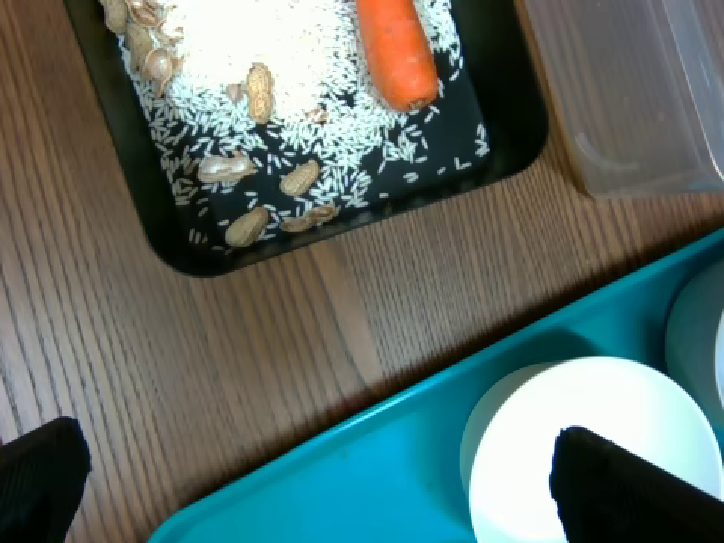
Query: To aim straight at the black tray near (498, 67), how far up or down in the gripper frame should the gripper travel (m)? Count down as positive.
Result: -0.058
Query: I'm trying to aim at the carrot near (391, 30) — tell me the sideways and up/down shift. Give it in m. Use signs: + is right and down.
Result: (+0.033, -0.073)
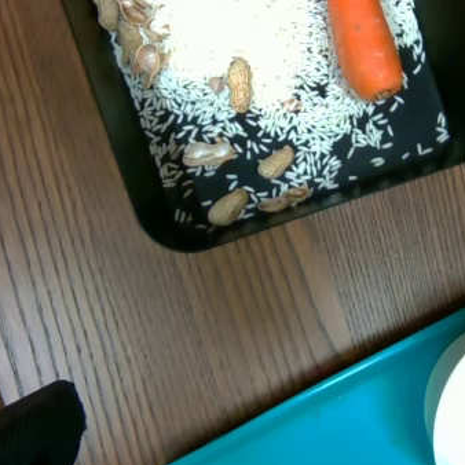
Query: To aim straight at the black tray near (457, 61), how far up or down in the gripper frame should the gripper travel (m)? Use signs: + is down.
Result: -0.057
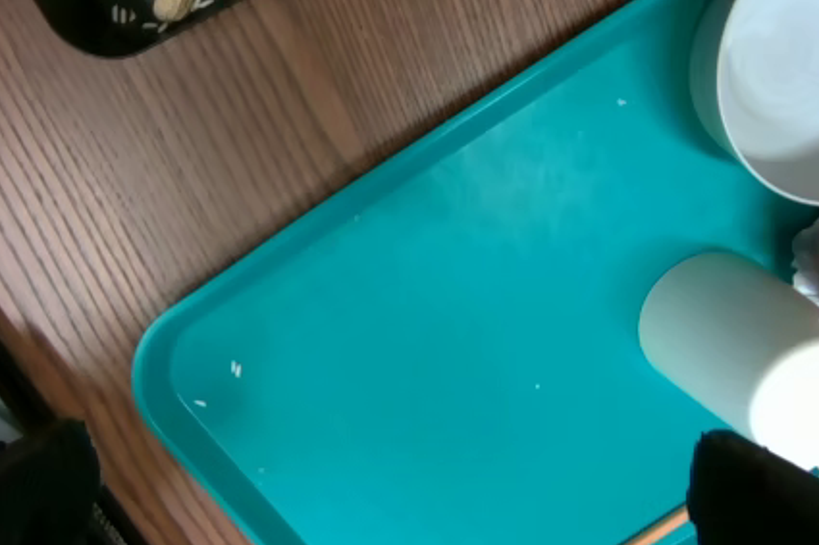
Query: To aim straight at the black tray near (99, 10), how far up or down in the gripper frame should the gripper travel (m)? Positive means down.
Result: -0.040
